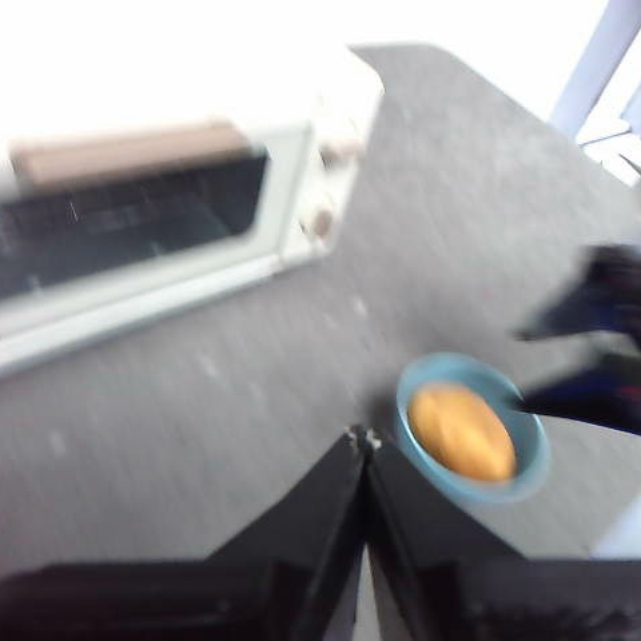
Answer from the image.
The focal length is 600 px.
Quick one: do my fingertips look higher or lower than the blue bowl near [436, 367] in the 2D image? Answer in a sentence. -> The fingertips are lower in the 2D image.
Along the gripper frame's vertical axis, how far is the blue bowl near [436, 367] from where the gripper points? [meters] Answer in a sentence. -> The gripper's vertical error to the blue bowl near [436, 367], expressed in its own frame, is 0.143 metres down.
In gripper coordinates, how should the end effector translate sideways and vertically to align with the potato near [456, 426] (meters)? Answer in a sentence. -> To line the gripper up with the potato near [456, 426] in its own frame, it should move 0.070 metres to the right and 0.168 metres down.
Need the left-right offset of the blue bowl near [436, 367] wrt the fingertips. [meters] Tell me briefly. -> Looks like 0.060 metres to the right.
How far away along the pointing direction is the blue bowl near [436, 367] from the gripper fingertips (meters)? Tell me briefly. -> Close to 0.357 metres.
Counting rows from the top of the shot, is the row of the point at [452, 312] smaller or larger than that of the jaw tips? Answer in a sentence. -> The row number is smaller for the point at [452, 312].
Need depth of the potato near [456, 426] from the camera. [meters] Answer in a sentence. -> I'd estimate 0.465 metres.
